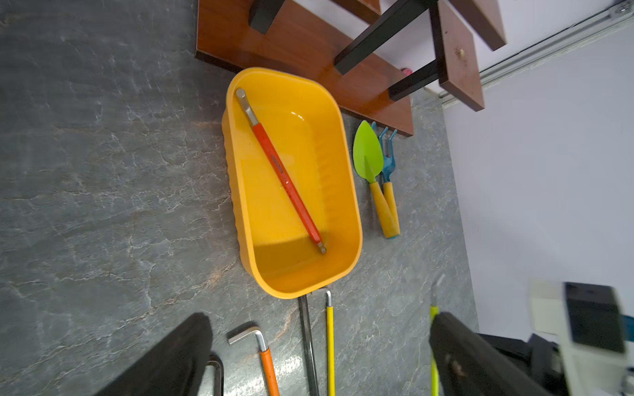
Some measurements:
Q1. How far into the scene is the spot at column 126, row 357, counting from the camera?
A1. 21.2 centimeters

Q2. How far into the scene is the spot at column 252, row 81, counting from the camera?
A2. 26.6 centimeters

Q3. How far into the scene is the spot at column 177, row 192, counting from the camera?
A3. 25.3 centimeters

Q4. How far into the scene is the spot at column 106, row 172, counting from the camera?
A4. 22.0 centimeters

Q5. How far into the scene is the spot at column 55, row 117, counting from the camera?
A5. 20.4 centimeters

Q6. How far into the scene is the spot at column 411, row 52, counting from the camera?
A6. 52.6 centimeters

